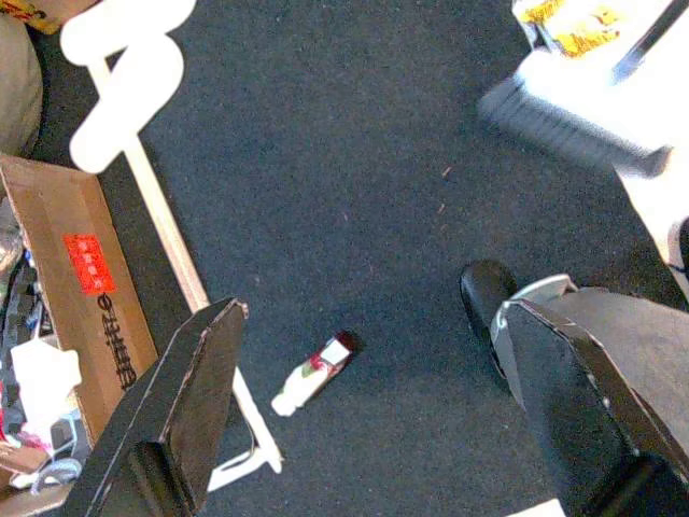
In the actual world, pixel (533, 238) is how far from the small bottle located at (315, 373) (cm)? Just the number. 36.2
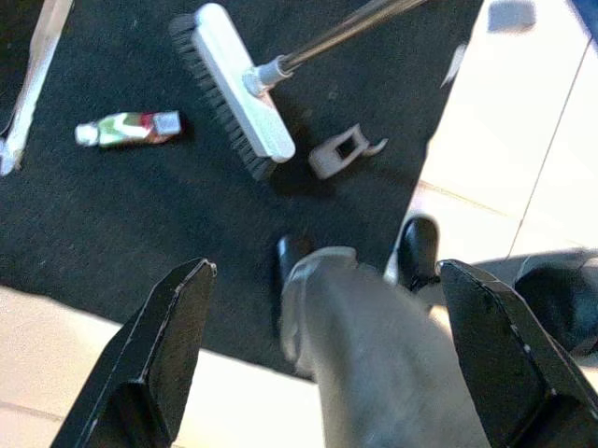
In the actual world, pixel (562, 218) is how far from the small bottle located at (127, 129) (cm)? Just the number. 80.5
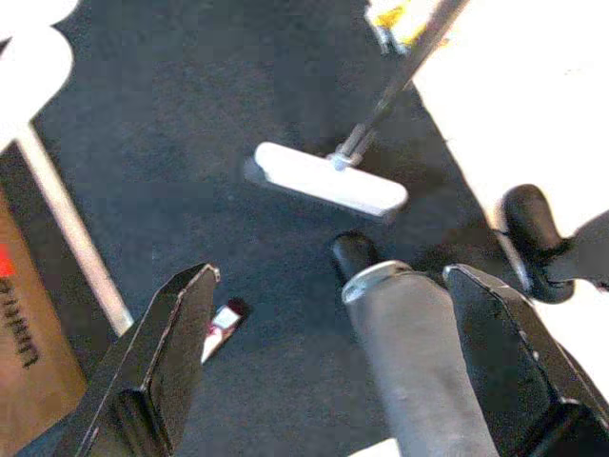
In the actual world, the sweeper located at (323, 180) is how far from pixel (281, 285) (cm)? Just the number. 18.8
